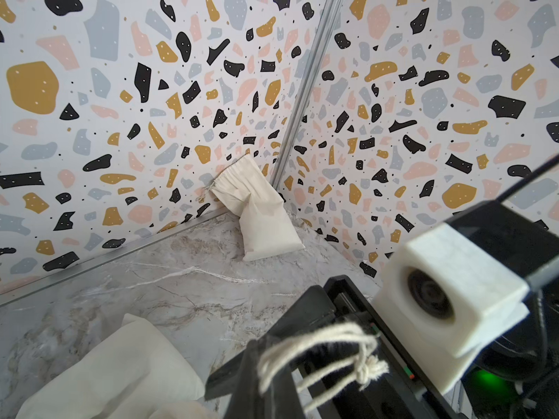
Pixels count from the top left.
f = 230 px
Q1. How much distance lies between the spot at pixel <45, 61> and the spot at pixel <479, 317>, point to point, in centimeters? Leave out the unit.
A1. 48.7

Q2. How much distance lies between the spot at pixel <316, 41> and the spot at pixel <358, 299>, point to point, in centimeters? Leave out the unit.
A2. 71.3

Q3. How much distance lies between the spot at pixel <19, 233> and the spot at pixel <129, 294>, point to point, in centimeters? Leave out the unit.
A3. 20.6

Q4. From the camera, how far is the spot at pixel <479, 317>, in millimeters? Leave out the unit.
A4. 74

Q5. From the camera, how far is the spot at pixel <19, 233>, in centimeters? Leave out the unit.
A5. 37.3

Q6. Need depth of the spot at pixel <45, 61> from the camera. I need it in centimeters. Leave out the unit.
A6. 30.1

